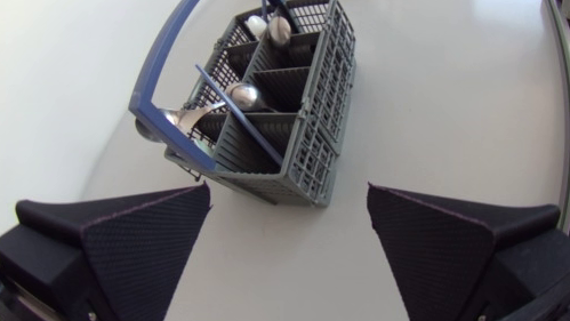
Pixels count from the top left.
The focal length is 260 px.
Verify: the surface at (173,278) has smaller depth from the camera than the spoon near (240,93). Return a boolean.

True

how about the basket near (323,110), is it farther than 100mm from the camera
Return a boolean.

True

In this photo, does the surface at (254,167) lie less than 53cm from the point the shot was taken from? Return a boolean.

True

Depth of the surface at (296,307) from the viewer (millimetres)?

The range from the camera to the surface at (296,307) is 252mm.

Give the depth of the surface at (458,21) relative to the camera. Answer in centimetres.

The distance from the camera to the surface at (458,21) is 28.3cm.

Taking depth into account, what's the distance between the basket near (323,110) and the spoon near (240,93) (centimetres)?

The 3D distance between the basket near (323,110) and the spoon near (240,93) comes to 8.2cm.

